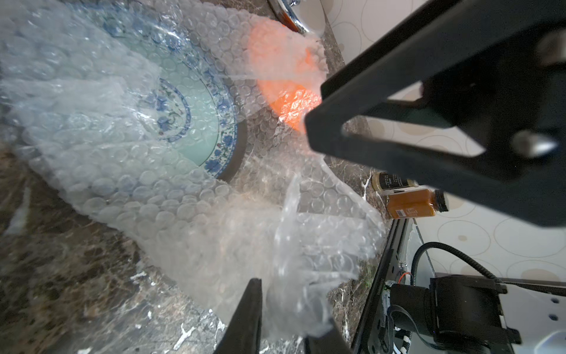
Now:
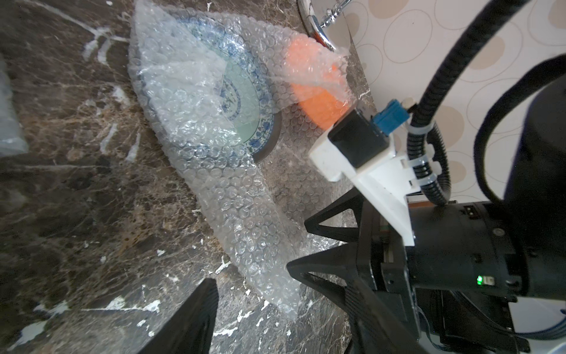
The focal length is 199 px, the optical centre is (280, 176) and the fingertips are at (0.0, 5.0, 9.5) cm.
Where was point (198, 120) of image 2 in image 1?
[115, 151]
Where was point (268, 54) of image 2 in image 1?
[223, 46]
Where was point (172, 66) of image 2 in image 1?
[64, 80]
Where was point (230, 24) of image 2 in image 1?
[166, 9]
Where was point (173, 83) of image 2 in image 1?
[65, 105]
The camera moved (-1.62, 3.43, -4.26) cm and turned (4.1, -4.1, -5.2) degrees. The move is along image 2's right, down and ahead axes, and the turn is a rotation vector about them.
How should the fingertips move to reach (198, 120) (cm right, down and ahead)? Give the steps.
Match in image 1: (115, 151)
Lens distortion: small
Corrected for the turn = (115, 151) rotated by (-4.1, 4.1, 5.2) degrees = (141, 153)
Parallax in x = 141 - 198 = -57 px
Pixels from centre = 141 - 280 = -139 px
Depth = (focal length * move right - pixels from centre * move ahead) / parallax = (199 * (-1.62) - (-139) * (-4.26)) / (-57) = (-322.38 - 592.14) / (-57) = -914.52 / (-57) = 16.0 cm
Right of the camera ≈ -6.6 cm
Down from the camera ≈ -4.2 cm
From the fingertips = (right, down, depth) - fingertips = (-6.6, -4.2, 16.0) - (0.0, 5.0, 9.5) = (-6.6, -9.2, 6.5) cm
Would the fingertips close on that exact spot? no
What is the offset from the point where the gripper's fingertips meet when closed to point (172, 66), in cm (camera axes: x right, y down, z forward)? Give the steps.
Match in image 1: (64, 80)
Lens distortion: small
Corrected for the turn = (64, 80) rotated by (-4.1, 4.1, 5.2) degrees = (107, 86)
Parallax in x = 107 - 172 = -65 px
Pixels from centre = 107 - 280 = -173 px
Depth = (focal length * move right - pixels from centre * move ahead) / parallax = (199 * (-1.62) - (-173) * (-4.26)) / (-65) = (-322.38 - 736.98) / (-65) = -1059.36 / (-65) = 16.3 cm
Right of the camera ≈ -8.8 cm
Down from the camera ≈ -8.5 cm
From the fingertips = (right, down, depth) - fingertips = (-8.8, -8.5, 16.3) - (0.0, 5.0, 9.5) = (-8.8, -13.5, 6.8) cm
Would the fingertips close on that exact spot? no
